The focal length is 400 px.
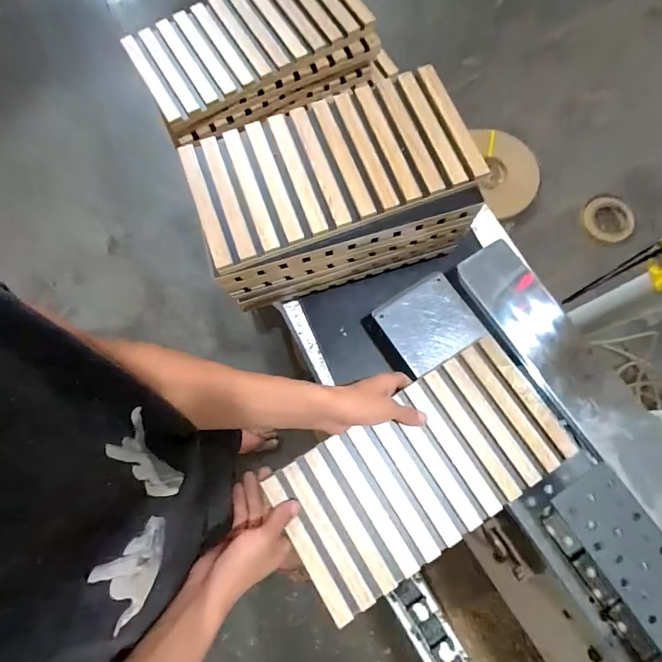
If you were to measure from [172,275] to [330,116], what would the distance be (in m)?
1.294

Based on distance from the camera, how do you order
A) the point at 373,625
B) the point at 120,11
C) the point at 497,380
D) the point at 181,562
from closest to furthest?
the point at 181,562 → the point at 497,380 → the point at 373,625 → the point at 120,11

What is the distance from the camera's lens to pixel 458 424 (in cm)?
51.3

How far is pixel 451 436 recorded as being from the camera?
51.0 centimetres

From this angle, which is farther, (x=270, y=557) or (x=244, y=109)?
(x=244, y=109)

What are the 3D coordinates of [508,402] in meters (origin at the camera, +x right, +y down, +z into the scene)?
(0.235, 0.095, 0.524)

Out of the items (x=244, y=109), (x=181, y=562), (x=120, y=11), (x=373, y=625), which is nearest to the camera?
(x=181, y=562)

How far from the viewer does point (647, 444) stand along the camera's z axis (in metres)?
0.503

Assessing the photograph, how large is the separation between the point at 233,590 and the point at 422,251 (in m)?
0.505

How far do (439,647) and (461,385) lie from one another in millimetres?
312

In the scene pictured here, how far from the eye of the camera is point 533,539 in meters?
0.514

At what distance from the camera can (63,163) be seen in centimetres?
165.1

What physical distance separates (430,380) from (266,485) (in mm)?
247

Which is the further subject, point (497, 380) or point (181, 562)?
point (497, 380)

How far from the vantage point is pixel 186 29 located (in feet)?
1.992

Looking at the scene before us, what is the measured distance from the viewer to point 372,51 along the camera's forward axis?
637 millimetres

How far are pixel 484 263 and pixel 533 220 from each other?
145.5 cm

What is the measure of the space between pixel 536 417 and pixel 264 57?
2.140 ft

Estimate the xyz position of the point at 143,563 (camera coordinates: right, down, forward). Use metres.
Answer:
(-0.163, 0.202, 0.344)

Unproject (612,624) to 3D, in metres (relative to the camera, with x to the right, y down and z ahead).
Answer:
(0.337, 0.353, 0.475)

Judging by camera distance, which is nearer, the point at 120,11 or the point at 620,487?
the point at 620,487

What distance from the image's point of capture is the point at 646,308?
0.594 m

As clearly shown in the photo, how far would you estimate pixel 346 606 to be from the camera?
45.4 cm
